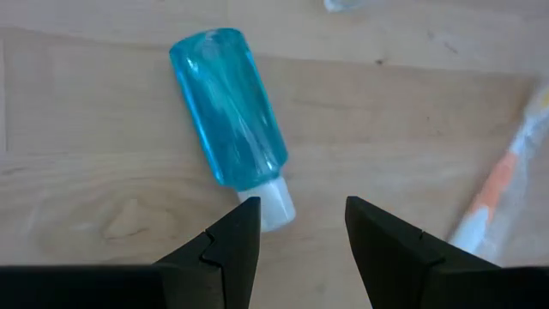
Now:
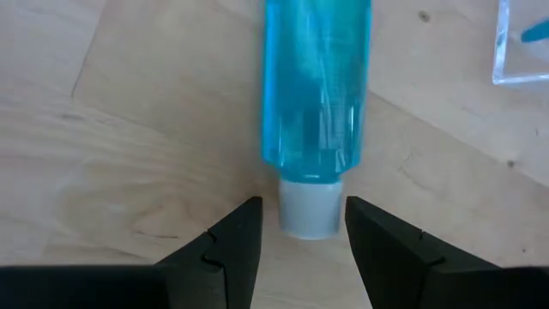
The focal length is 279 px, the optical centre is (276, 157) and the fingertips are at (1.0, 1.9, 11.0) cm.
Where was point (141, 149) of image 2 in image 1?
[87, 172]
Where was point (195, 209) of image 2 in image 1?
[152, 201]
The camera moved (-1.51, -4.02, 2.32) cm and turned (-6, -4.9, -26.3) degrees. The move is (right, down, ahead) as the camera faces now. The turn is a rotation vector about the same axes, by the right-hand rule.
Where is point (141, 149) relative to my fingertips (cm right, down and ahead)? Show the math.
Same point in image 1: (87, 172)
Lens distortion: small
With the camera's turn undone = (87, 172) rotated by (6, 4.9, 26.3) degrees = (135, 67)
Shift in y = 67 - 149 = -82 px
Pixels from centre = 67 - 157 = -90 px
Depth = (focal length × move down - pixels from centre × move ahead) / shift = (279 × (-4.02) - (-90) × 2.32) / (-82) = (-1121.58 - (-208.8)) / (-82) = -912.78 / (-82) = 11.1 cm
Right of the camera = (x - centre x) × depth / focal length = (141 - 276) × 11.1 / 279 = -5.4 cm
Down from the camera = (y - centre y) × depth / focal length = (149 - 157) × 11.1 / 279 = -0.3 cm
From the fingertips = (right, down, depth) - fingertips = (-5.4, -0.3, 11.1) - (1.0, 1.9, 11.0) = (-6.4, -2.2, 0.1) cm
Is that point where the fingertips would close? no
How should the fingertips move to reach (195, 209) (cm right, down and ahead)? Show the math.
Same point in image 1: (152, 201)
Lens distortion: small
With the camera's turn undone = (152, 201) rotated by (6, 4.9, 26.3) degrees = (179, 120)
Shift in y = 120 - 209 = -89 px
Pixels from centre = 120 - 157 = -37 px
Depth = (focal length × move down - pixels from centre × move ahead) / shift = (279 × (-4.02) - (-37) × 2.32) / (-89) = (-1121.58 - (-85.84)) / (-89) = -1035.74 / (-89) = 11.6 cm
Right of the camera = (x - centre x) × depth / focal length = (195 - 276) × 11.6 / 279 = -3.4 cm
Down from the camera = (y - centre y) × depth / focal length = (209 - 157) × 11.6 / 279 = 2.2 cm
From the fingertips = (right, down, depth) - fingertips = (-3.4, 2.2, 11.6) - (1.0, 1.9, 11.0) = (-4.4, 0.3, 0.6) cm
Is that point where the fingertips would close? maybe
